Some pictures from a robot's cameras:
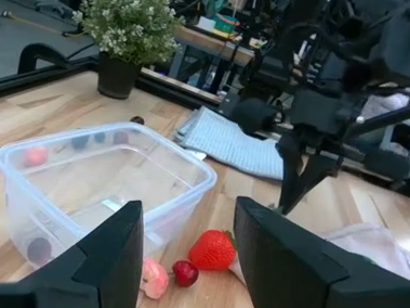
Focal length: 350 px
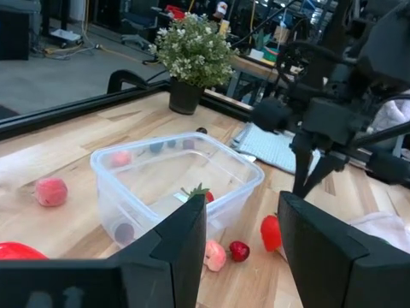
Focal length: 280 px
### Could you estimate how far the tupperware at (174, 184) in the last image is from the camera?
0.396 m.

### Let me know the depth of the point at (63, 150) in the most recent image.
0.399 m.

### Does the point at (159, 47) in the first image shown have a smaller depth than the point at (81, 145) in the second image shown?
No.

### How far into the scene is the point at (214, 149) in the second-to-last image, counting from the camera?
0.586 m.

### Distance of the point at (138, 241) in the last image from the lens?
0.068 m.

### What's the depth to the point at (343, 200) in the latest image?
0.516 m.

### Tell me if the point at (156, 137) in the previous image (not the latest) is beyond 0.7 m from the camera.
No.

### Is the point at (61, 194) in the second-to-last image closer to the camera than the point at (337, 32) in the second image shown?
Yes.

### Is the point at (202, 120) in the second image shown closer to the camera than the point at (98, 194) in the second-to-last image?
No.

